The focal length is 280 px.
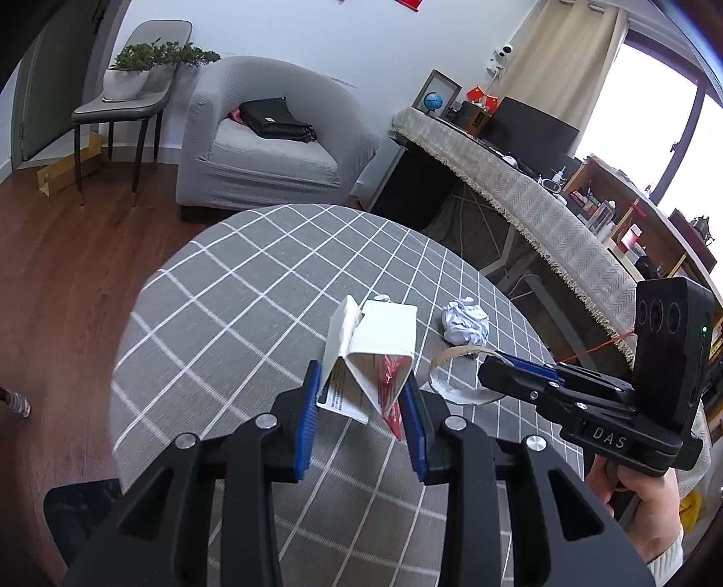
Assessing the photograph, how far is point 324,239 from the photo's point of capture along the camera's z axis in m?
0.281

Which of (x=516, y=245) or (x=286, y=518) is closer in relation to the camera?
(x=286, y=518)

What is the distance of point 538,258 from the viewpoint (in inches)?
39.17

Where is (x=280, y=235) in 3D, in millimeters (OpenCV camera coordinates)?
(-75, -61, 253)

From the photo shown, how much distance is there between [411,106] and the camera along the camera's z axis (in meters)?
1.351

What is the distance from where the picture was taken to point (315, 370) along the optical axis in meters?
0.114

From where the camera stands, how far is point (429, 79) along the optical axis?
121.1 cm

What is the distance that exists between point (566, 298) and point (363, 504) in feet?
3.702

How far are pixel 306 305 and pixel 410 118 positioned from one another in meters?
1.546

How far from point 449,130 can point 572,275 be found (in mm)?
873

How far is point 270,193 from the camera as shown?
3.006ft

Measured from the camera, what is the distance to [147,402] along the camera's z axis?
10.7 centimetres

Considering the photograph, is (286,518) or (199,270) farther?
(199,270)

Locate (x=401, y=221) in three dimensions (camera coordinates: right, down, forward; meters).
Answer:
(0.263, -0.488, 1.680)

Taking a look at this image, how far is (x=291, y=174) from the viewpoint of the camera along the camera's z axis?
890mm

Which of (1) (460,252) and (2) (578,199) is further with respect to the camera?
(1) (460,252)

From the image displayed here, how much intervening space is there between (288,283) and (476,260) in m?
1.444

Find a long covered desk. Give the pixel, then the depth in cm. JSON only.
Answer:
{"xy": [519, 190], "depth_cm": 82.4}
